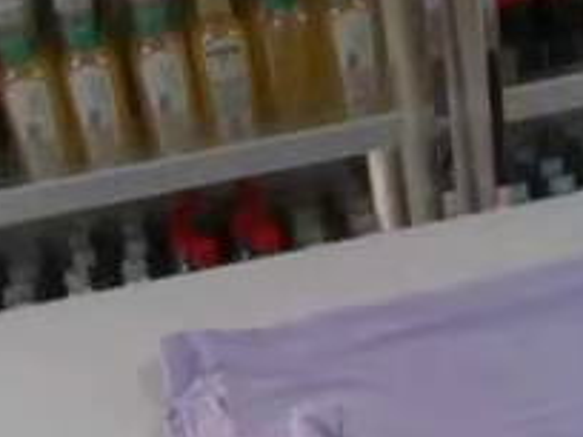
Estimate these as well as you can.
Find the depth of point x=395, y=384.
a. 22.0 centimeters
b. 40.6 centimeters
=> b. 40.6 centimeters
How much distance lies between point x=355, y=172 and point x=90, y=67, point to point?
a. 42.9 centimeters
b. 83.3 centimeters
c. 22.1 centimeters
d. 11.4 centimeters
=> a. 42.9 centimeters
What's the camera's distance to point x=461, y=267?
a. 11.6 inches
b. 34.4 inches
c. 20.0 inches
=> c. 20.0 inches
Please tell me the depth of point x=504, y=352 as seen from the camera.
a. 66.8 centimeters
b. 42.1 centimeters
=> b. 42.1 centimeters
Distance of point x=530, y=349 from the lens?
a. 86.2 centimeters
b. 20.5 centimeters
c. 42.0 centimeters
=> c. 42.0 centimeters
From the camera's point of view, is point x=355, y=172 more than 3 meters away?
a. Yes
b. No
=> b. No
